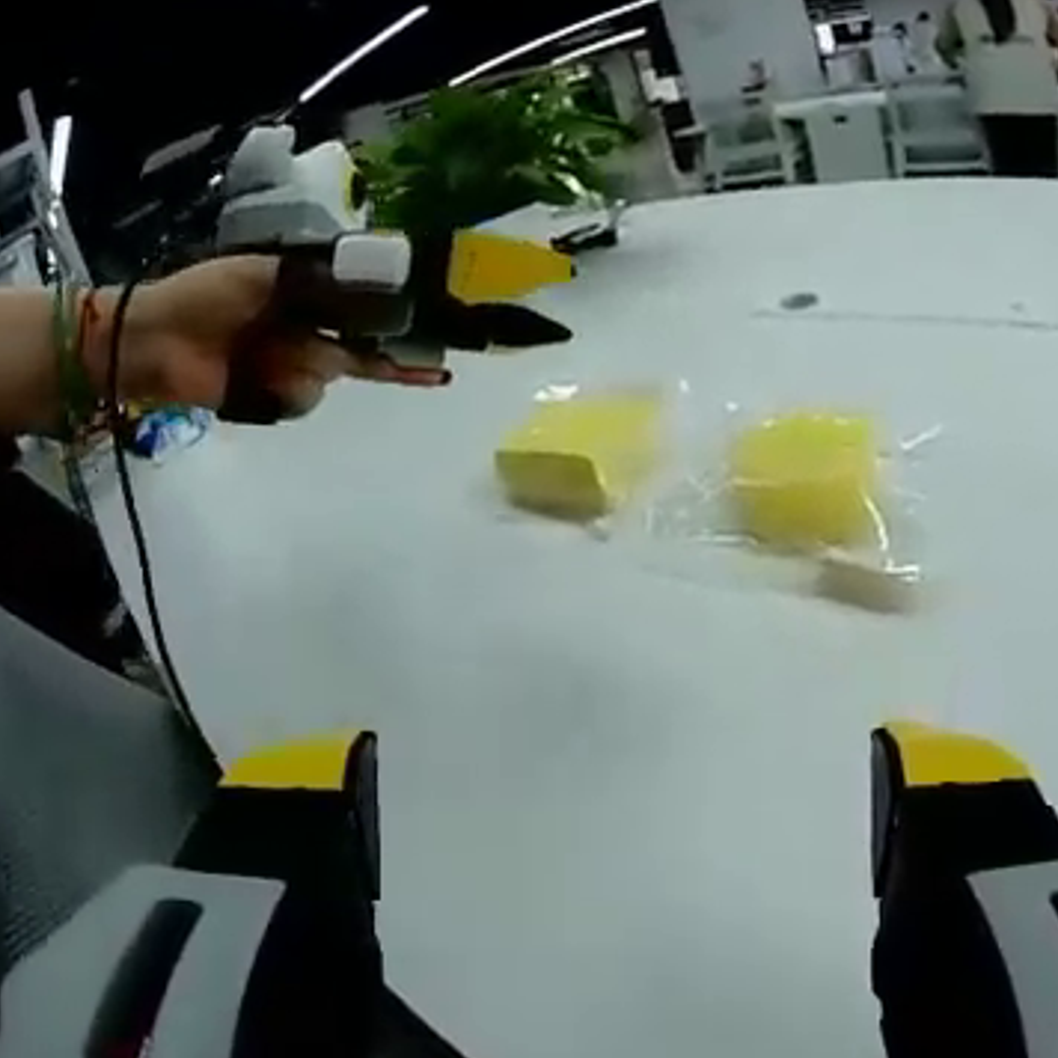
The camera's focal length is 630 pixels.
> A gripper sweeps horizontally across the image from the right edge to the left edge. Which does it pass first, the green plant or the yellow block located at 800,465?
The yellow block.
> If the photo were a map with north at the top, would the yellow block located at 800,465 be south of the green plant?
Yes.
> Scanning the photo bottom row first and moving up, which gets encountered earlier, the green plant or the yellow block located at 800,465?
The yellow block.
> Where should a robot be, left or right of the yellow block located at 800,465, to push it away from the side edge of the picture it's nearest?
Right.
